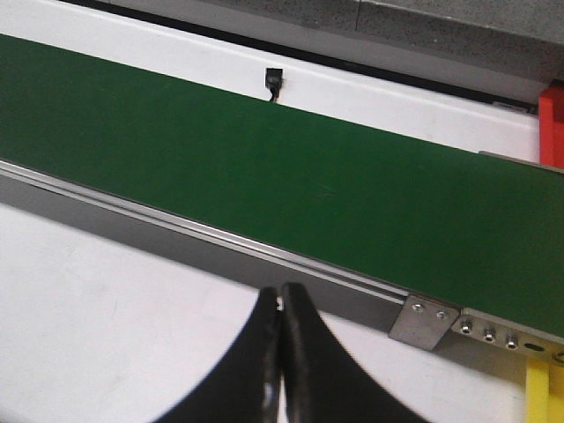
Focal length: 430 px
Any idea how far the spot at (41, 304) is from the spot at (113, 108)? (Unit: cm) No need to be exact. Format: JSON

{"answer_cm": 18}

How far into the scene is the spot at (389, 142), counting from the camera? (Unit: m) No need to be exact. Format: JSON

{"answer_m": 0.37}

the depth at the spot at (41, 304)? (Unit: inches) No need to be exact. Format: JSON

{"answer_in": 14}

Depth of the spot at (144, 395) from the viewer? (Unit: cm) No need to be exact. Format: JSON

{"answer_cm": 31}

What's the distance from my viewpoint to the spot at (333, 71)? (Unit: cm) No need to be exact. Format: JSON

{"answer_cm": 55}

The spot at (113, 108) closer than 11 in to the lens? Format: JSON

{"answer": false}

